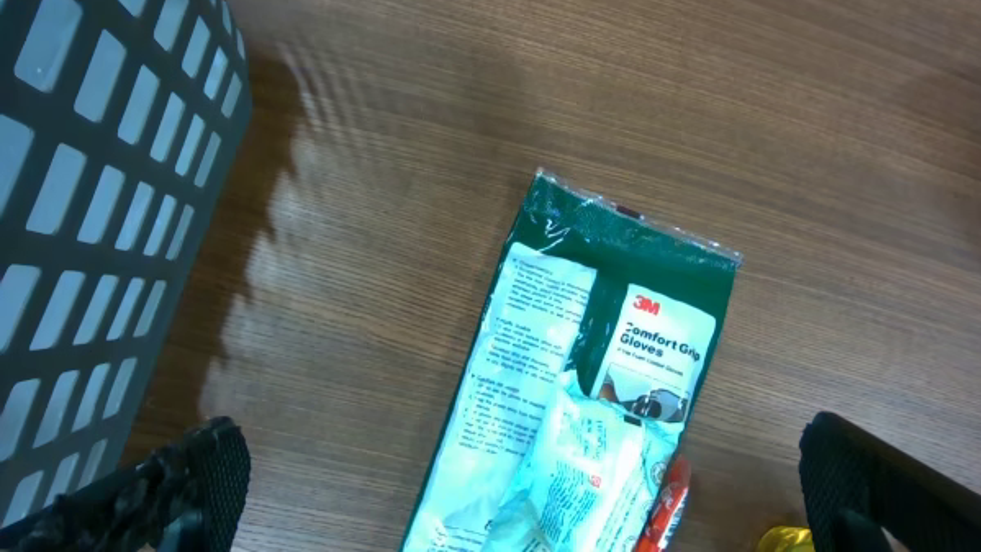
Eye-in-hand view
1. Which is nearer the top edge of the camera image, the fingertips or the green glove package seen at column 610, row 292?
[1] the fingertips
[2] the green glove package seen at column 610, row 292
[2]
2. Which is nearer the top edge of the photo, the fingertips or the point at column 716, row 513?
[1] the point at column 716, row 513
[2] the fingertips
[2]
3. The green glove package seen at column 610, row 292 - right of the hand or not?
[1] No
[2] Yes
[2]
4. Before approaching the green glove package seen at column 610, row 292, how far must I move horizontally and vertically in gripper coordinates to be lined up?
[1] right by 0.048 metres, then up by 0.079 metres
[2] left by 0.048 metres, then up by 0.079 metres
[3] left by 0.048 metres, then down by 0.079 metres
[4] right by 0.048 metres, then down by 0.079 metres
[4]
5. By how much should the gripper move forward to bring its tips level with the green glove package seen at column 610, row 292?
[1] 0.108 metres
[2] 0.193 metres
[2]
